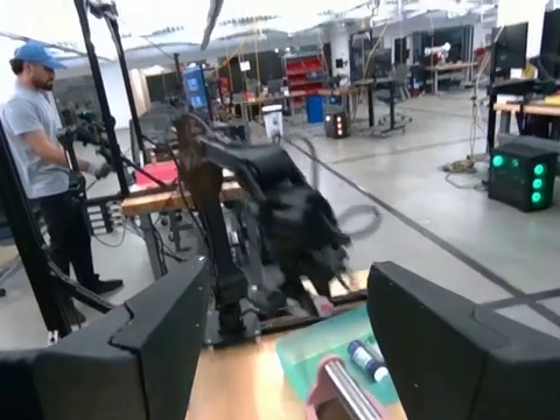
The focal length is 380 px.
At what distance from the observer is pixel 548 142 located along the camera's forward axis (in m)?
3.26

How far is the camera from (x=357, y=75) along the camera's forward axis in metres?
6.04

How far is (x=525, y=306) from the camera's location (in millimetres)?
2186

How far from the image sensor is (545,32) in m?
3.46

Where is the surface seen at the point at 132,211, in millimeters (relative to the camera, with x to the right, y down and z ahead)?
(-789, 9, 1971)

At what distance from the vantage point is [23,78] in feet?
6.38

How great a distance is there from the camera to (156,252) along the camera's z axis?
6.882 ft

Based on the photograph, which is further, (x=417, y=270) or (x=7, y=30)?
(x=7, y=30)

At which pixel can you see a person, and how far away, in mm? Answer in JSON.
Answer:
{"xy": [41, 163], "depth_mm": 1942}

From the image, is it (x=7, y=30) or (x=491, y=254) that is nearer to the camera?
(x=491, y=254)

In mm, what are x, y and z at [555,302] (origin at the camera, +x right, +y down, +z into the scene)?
(1525, 514, 2195)

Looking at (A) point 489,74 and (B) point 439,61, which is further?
(B) point 439,61

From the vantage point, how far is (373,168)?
16.090 feet

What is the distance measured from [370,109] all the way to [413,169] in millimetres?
2045

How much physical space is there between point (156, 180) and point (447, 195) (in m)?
2.90

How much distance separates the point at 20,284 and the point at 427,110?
6342mm

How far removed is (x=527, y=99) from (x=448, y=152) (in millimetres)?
1720

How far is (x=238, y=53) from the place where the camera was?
536.7 centimetres
